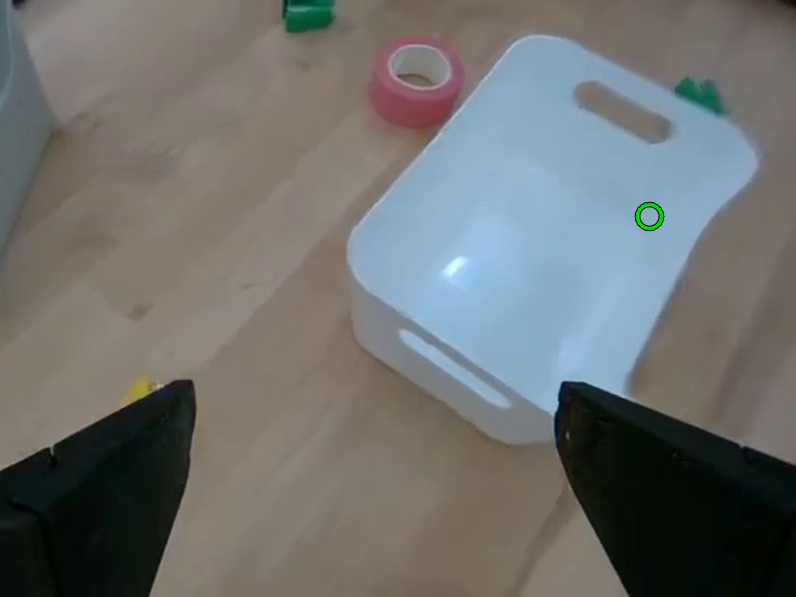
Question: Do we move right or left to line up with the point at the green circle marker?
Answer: Right.

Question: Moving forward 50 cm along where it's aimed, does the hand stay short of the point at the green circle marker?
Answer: No.

